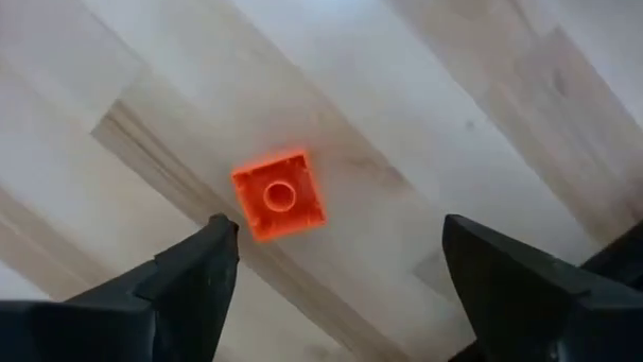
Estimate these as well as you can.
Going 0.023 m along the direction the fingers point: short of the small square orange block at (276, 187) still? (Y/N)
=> Y
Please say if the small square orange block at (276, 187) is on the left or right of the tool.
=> left
